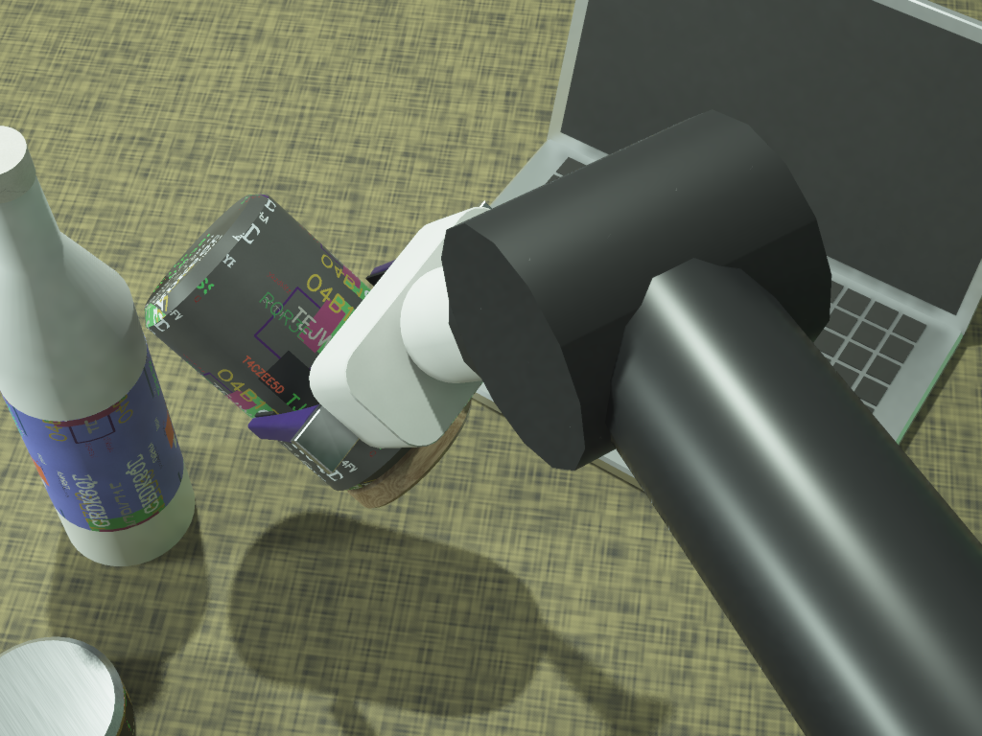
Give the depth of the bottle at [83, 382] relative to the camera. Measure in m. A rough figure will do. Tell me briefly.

Looks like 0.74 metres.

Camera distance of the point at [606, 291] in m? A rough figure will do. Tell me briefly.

Around 0.43 metres.

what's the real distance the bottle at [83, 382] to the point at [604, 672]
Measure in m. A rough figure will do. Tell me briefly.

Straight line: 0.32 metres.

